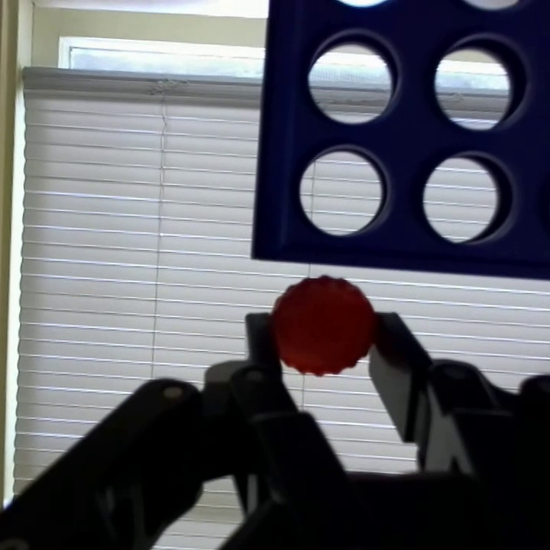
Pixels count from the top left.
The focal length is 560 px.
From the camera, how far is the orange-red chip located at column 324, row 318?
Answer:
Somewhere near 15.4 centimeters.
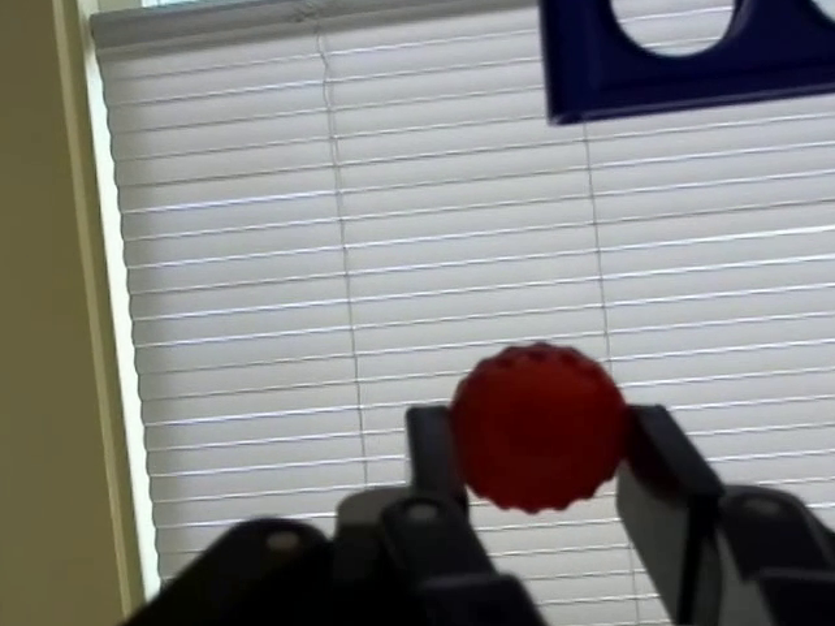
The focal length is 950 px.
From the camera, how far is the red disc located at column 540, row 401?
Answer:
Somewhere near 15.8 centimeters.
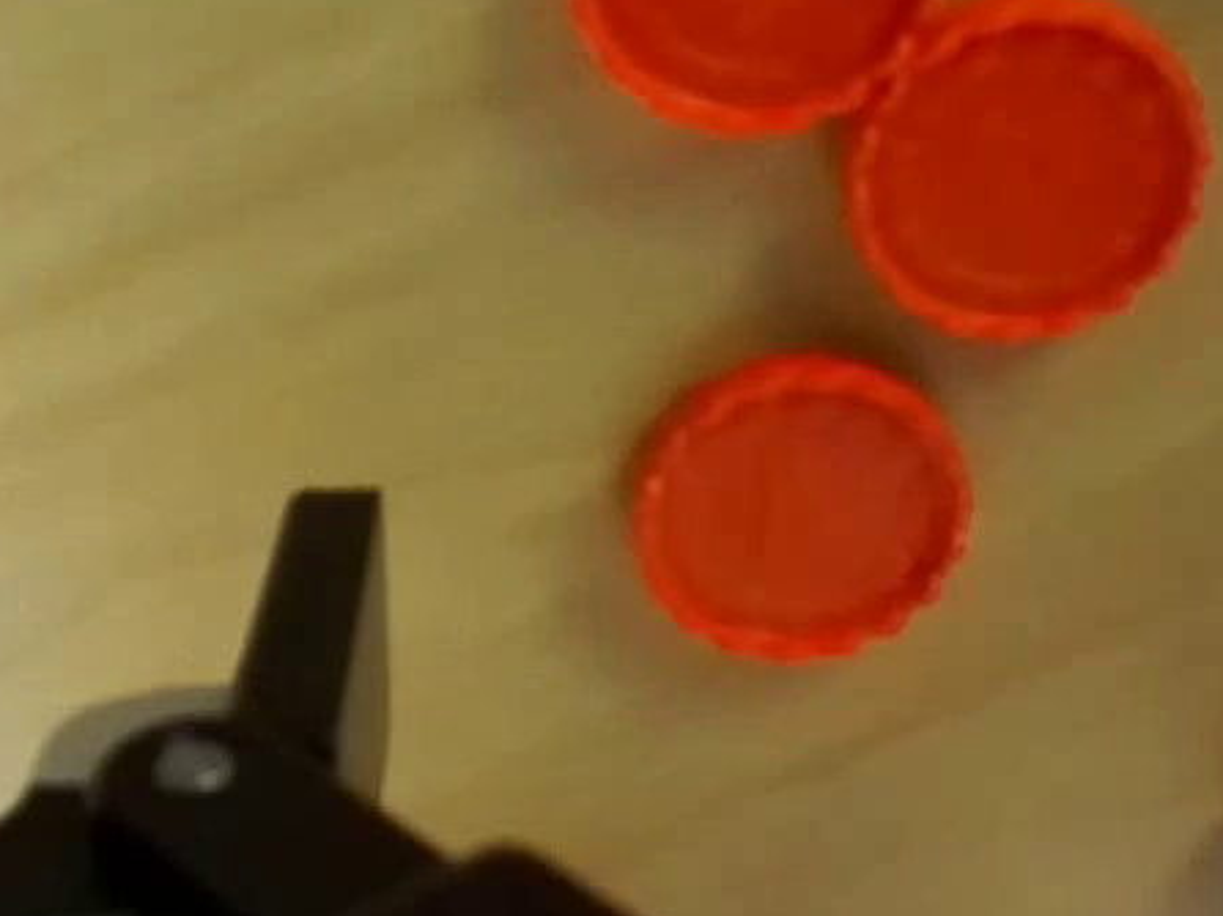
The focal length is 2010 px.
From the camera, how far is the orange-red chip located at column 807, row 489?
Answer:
Somewhere near 18.9 centimeters.
